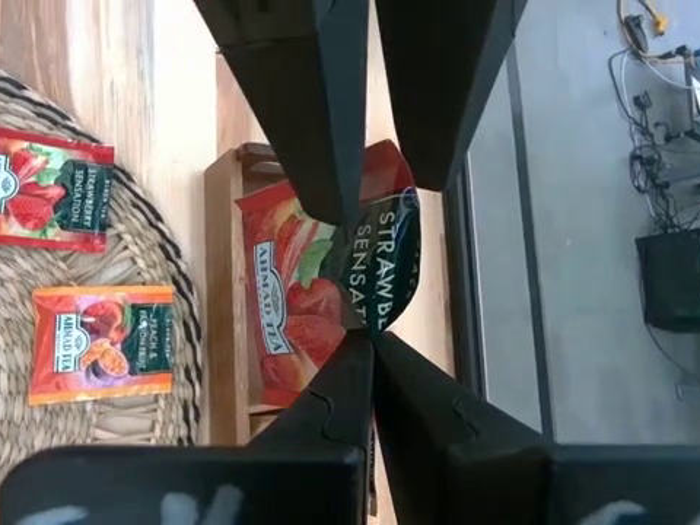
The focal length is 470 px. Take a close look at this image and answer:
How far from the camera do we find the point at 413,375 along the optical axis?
8.1cm

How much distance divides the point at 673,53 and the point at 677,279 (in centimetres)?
148.3

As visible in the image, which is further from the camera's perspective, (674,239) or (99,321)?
(674,239)

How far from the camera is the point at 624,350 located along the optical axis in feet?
7.559

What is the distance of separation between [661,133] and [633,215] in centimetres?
61.6

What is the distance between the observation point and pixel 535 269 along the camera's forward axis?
1.980 m

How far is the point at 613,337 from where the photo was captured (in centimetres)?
225.9

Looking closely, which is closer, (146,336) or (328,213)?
(328,213)

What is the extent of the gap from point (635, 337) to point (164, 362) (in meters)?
2.582

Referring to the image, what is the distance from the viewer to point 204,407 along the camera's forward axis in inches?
12.27

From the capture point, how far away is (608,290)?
2.280m

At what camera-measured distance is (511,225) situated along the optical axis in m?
1.930

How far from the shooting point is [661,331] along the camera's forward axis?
250.2 centimetres

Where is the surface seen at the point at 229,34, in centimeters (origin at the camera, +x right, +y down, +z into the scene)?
(-2.1, -4.0, 8.2)

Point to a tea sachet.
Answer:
(324, 285)

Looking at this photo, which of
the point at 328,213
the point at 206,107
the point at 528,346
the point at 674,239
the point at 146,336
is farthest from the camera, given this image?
the point at 674,239

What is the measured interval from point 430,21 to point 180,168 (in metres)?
0.255

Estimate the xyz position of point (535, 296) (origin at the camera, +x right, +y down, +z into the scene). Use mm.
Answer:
(751, 140, 1961)
